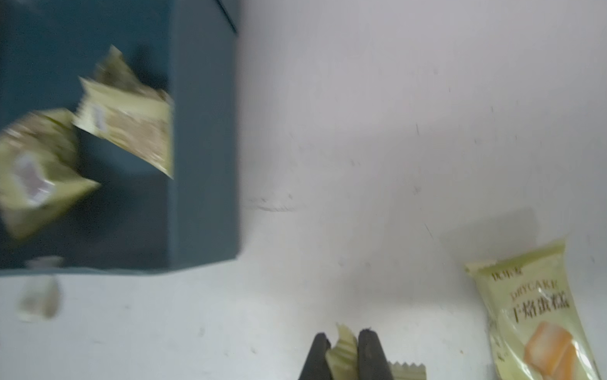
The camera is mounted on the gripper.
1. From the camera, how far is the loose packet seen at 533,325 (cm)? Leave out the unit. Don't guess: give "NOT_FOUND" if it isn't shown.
12
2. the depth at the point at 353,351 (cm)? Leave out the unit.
8
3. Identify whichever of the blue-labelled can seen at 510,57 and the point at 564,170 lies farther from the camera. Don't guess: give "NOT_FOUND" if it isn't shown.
NOT_FOUND
